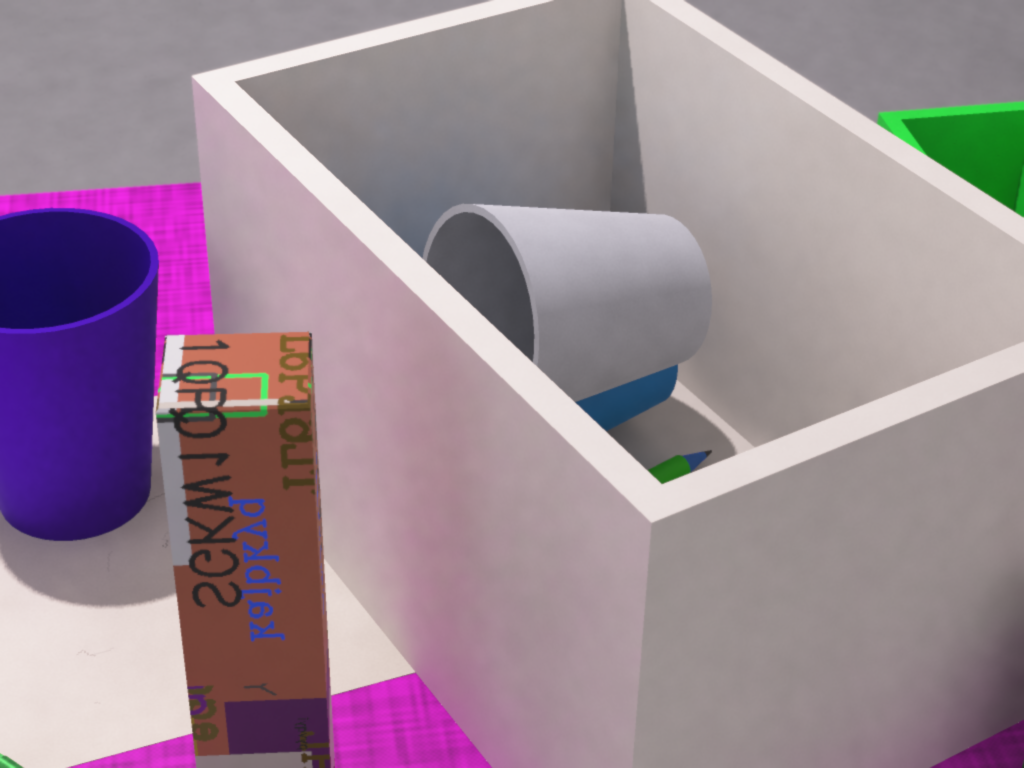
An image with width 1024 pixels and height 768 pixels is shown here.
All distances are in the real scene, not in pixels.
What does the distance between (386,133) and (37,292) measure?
0.505 feet

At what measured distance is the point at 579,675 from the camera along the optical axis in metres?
0.590

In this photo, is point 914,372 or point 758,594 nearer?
point 758,594

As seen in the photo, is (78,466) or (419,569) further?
(78,466)

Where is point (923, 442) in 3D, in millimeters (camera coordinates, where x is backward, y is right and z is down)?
(-571, 122, 17)

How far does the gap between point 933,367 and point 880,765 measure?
0.474ft

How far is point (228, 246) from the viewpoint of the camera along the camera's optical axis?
29.42 inches

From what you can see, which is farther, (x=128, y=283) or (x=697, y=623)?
(x=128, y=283)

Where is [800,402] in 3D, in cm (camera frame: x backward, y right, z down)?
(-78.0, 11.7, 0.7)

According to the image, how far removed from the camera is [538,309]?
2.170 feet

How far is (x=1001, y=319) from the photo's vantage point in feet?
2.164

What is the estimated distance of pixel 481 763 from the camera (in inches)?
26.66

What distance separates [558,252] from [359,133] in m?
0.130

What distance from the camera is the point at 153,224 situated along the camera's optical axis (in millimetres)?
962

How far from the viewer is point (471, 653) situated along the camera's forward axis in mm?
660

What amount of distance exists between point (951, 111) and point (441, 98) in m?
0.261

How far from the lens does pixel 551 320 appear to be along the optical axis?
66.5cm
